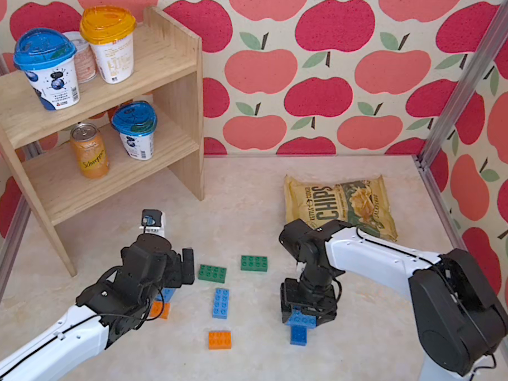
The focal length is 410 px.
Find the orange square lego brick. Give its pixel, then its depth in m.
(217, 339), 0.871 m
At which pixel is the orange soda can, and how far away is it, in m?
(89, 147), 0.818 m
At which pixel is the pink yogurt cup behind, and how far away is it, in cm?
(89, 73), 76.0 cm
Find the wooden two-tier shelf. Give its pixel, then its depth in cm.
(168, 80), 78.5 cm
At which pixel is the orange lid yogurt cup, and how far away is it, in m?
(115, 62), 0.722 m
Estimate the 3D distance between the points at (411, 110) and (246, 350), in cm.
80.6
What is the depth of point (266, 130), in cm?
120.7
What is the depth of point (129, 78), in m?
0.77
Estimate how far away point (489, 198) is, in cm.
99.1
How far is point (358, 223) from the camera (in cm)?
100.8
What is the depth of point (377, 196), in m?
1.07
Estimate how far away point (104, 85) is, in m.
0.76
